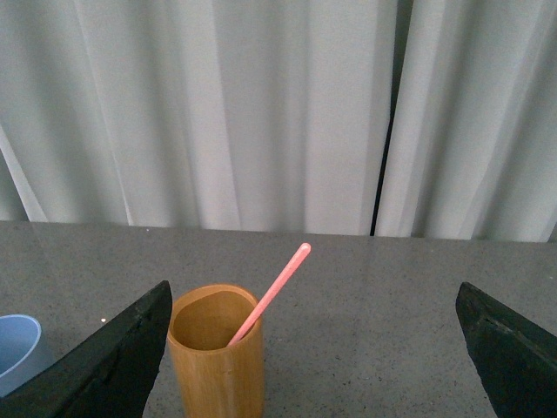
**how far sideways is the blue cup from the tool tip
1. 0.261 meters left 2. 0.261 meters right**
1. 0.261 meters left

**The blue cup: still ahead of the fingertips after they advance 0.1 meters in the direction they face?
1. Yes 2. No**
1. Yes

